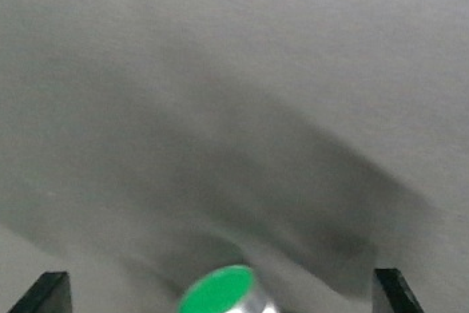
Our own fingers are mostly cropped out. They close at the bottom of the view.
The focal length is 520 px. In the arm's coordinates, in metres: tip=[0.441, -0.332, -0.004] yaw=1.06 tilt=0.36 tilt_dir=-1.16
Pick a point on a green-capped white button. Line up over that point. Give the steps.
Green-capped white button: at (227, 310)
Where the gripper would land: (224, 304)
Gap right in the image: about 0.007 m
Gap up in the image: about 0.016 m
Image right, in the arm's axes = (cos(yaw), sin(yaw)) = (cos(1.06), sin(1.06)) = (0.489, 0.872)
Image up, in the arm's axes = (-sin(yaw), cos(yaw)) = (-0.872, 0.489)
Move = gap right * image right + gap up * image up = 0.007 * (0.489, 0.872) + 0.016 * (-0.872, 0.489) = (-0.011, 0.014) m
Goal = tip + move = (0.441, -0.332) + (-0.011, 0.014) = (0.430, -0.318) m
Length of the move = sqrt((-0.011)^2 + 0.014^2) = 0.018 m
Already lined up (within 0.02 m)? 0.018 < 0.02, so yes
